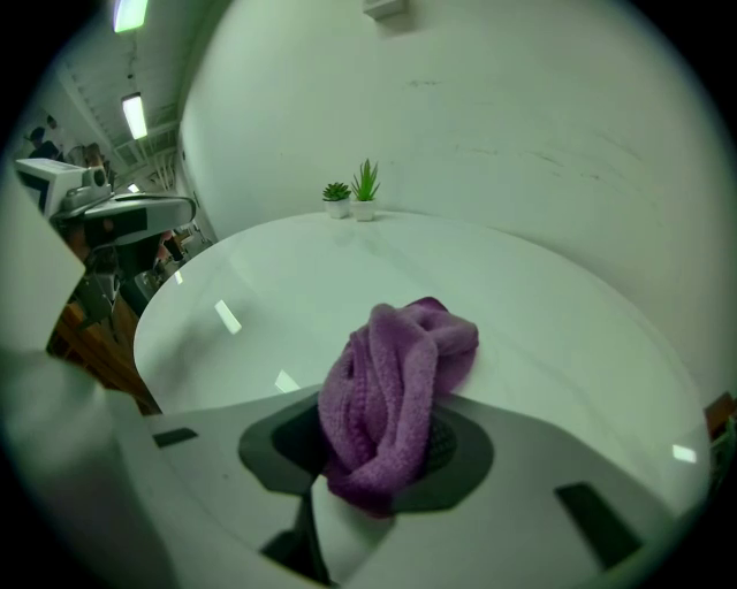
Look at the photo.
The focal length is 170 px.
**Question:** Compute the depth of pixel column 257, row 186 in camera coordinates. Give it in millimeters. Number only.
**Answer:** 771

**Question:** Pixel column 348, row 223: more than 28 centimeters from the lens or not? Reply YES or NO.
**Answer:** YES.

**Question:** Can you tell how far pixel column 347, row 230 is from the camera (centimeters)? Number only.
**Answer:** 35.6

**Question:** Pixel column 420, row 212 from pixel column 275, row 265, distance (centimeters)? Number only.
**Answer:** 36.5

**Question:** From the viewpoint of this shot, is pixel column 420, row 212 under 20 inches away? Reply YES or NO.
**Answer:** YES.

